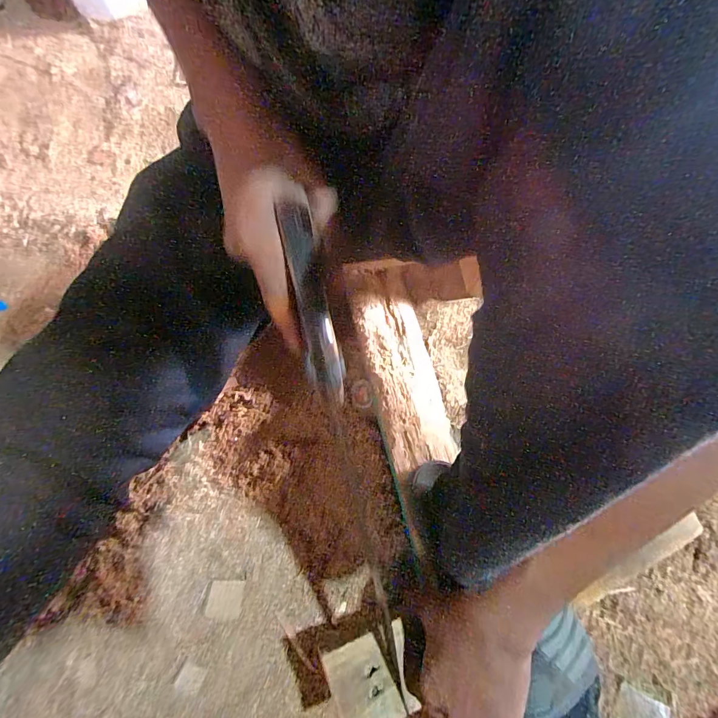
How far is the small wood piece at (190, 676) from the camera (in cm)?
40.6
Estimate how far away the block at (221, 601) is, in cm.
43.7
